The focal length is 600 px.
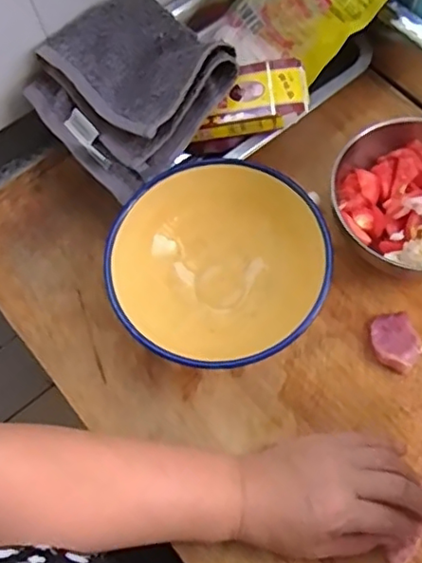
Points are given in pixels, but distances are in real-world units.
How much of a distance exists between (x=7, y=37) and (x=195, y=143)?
190 mm

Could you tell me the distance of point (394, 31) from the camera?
57.7 cm

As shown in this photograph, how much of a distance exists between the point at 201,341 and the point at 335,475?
0.152 meters

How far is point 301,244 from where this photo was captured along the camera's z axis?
518mm

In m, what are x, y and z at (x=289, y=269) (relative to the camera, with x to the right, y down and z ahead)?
(0.068, -0.011, 0.518)

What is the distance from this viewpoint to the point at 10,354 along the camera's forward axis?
3.657 ft

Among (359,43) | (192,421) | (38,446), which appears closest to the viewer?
(38,446)

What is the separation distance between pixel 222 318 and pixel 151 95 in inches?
8.21

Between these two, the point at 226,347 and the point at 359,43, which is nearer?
the point at 226,347

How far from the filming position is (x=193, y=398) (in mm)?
514

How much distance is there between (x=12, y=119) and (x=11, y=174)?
57 mm

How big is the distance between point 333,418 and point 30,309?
11.05 inches

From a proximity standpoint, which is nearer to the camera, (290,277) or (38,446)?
(38,446)

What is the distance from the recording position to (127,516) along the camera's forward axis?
39.0cm

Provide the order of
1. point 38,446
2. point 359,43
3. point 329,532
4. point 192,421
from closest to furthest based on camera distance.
point 38,446
point 329,532
point 192,421
point 359,43

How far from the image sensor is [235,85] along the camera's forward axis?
53.4cm

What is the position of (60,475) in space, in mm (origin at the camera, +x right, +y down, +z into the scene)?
(-85, 109, 363)

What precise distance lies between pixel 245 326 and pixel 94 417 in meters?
0.145

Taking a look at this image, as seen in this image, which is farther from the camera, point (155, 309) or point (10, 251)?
point (10, 251)

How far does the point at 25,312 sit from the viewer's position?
0.557m

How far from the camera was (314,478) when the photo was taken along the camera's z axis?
430mm

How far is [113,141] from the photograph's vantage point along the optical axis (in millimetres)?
538

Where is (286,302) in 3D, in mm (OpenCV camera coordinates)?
(65, 17, 514)
